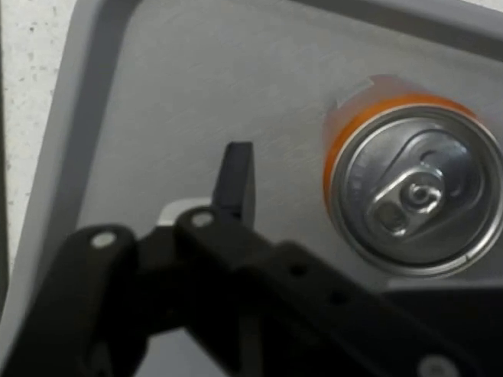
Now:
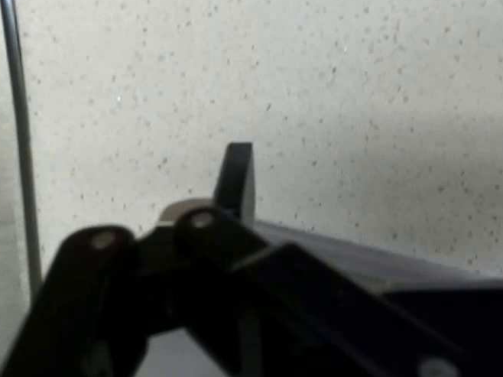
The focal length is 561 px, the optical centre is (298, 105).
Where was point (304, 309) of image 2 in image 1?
on the gripper
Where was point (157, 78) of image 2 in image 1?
out of view
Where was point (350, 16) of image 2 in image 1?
out of view
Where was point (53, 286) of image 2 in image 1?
on the gripper
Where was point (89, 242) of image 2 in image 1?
on the gripper
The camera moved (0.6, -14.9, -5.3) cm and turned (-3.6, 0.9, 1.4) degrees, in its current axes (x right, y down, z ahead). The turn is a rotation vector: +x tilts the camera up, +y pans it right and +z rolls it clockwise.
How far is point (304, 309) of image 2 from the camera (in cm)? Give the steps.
Match in image 1: it moves with the camera, so can't triangulate
Depth ≈ 8.4 cm
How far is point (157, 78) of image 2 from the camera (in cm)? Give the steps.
Match in image 1: out of view, so can't triangulate
Depth ≈ 30.1 cm
